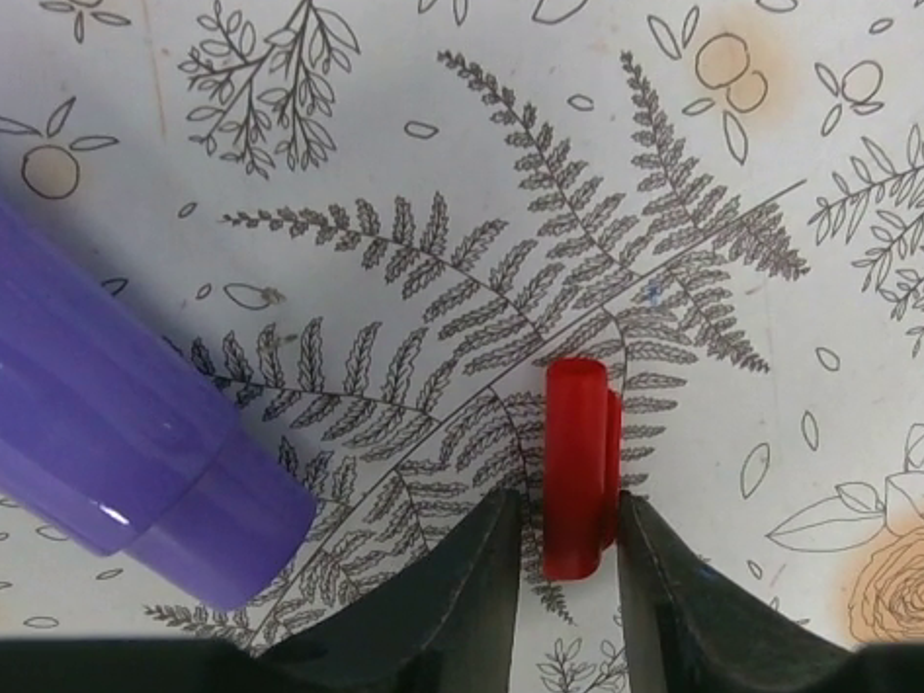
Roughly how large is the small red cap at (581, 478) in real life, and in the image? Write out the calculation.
Actual size ≈ 4.2 cm
Endpoints: (578, 579), (585, 361)
Size in the image = sqrt((585 - 578)^2 + (579 - 361)^2) = 218 px
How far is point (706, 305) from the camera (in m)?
0.14
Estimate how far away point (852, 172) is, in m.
0.13
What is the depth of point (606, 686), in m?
0.17
